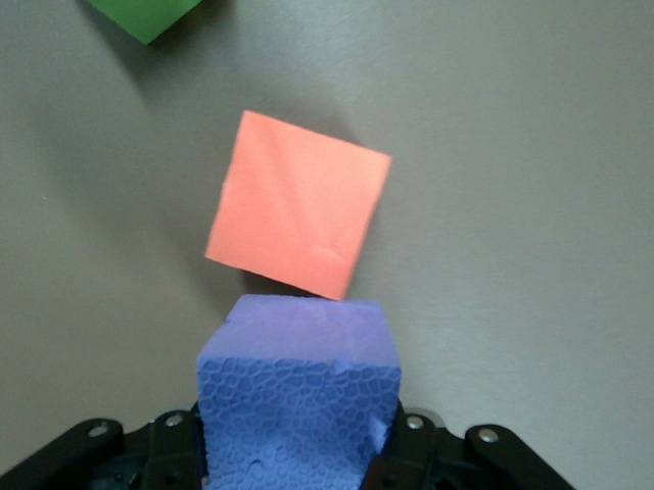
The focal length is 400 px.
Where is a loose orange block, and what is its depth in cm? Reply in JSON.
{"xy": [298, 216], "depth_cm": 15.9}
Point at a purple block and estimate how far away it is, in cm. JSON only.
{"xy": [297, 399], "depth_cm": 11.4}
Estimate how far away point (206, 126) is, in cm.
21.0
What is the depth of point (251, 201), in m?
0.158
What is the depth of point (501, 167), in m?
0.212
